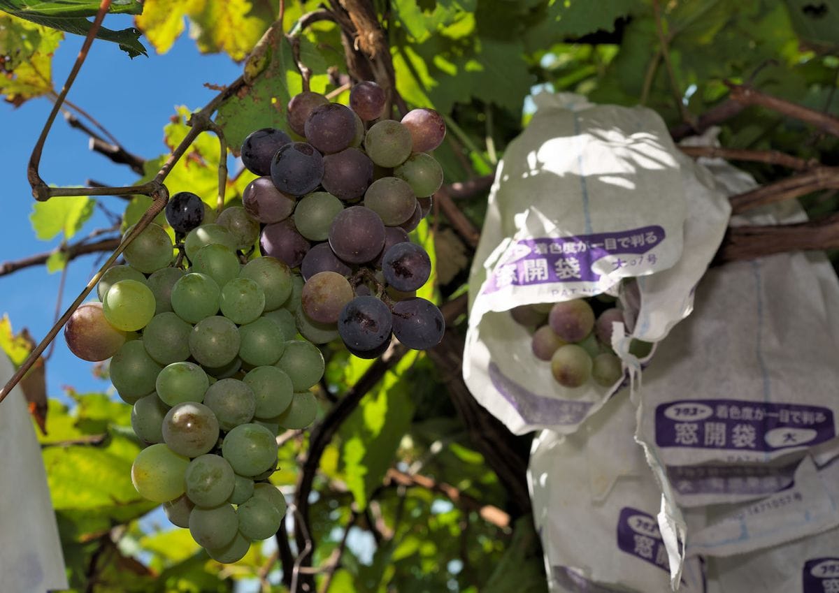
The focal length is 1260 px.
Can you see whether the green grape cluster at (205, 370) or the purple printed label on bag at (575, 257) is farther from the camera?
The purple printed label on bag

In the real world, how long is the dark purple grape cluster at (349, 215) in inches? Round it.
4 in

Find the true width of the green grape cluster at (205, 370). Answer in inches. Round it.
3 in

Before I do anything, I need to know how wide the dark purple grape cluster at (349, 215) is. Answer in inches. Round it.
3 in

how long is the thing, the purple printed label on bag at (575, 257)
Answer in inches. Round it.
4 in

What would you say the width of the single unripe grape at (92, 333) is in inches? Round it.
1 in

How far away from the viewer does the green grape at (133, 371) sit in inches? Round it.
19 in

